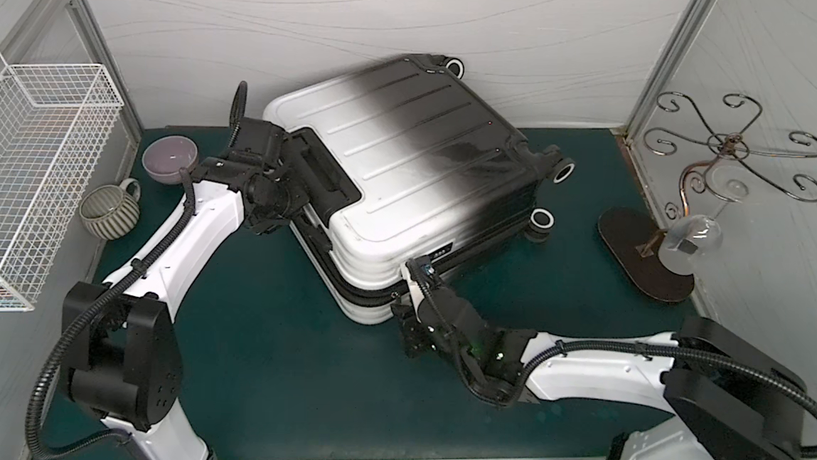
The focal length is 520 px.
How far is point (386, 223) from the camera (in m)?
0.789
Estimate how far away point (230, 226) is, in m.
0.599
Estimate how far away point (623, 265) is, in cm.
99.6
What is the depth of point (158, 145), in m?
1.129
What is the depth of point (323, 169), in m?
0.871
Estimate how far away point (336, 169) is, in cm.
85.1
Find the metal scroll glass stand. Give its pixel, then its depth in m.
(626, 236), 1.067 m
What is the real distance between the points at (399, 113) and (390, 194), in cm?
19.3
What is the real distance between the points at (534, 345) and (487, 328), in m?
0.066
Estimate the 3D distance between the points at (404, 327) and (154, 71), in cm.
78.8
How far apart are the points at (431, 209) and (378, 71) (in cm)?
36.0
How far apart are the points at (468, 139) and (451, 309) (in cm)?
35.3
